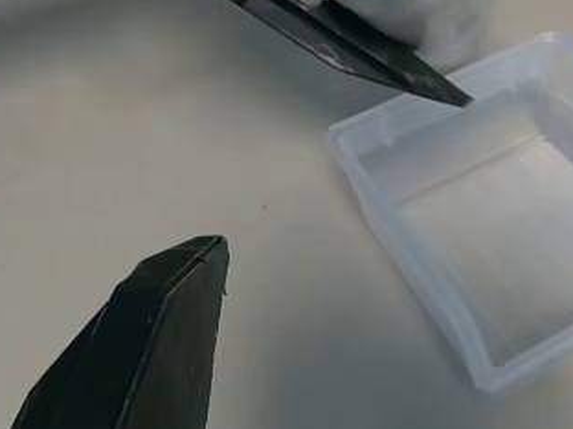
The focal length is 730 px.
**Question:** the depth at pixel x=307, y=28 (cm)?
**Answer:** 22.8 cm.

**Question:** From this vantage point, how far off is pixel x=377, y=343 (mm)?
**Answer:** 242 mm.

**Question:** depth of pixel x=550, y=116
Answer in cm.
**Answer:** 28.3 cm.

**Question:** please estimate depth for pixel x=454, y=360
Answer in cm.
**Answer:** 23.1 cm.

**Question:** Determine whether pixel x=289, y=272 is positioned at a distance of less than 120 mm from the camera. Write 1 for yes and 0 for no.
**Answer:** 0

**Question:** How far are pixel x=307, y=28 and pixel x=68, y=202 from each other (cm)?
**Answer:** 15.3 cm.

